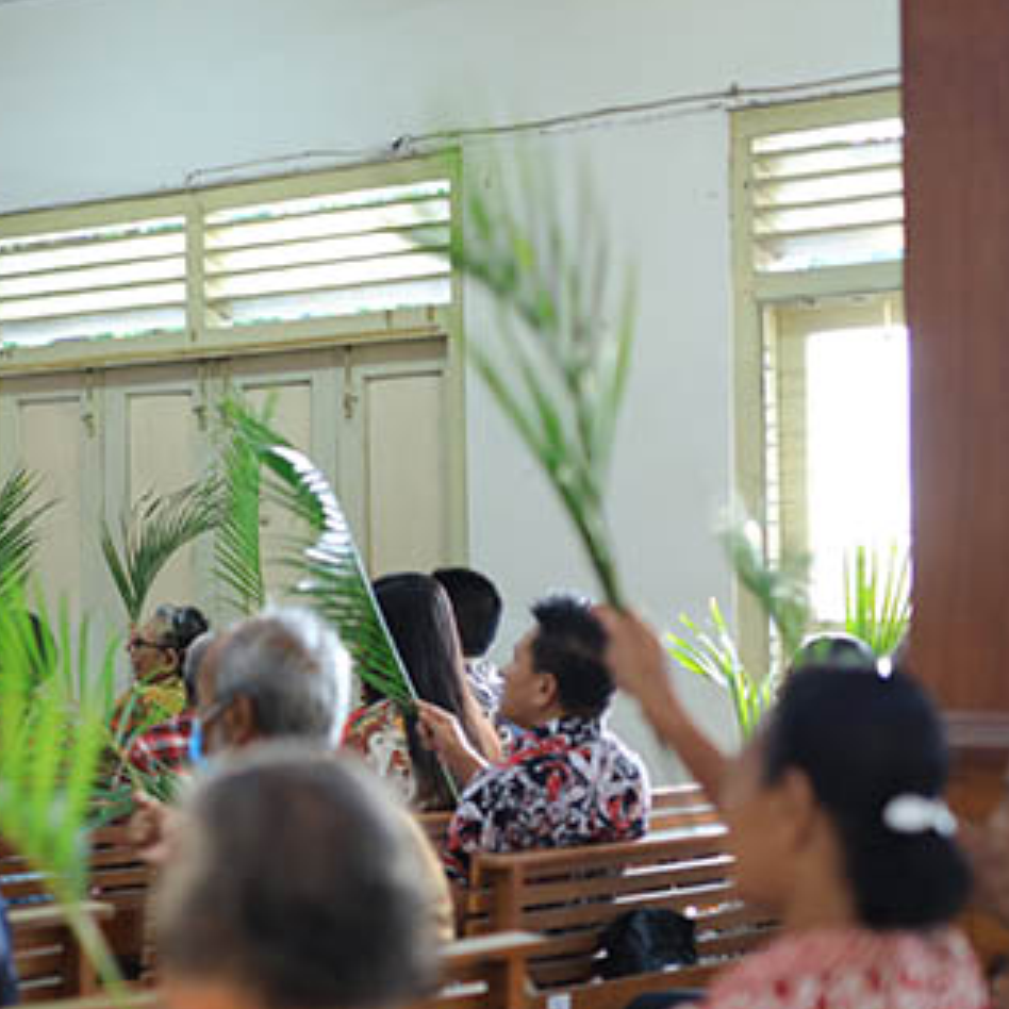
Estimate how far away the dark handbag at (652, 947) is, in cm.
468.8
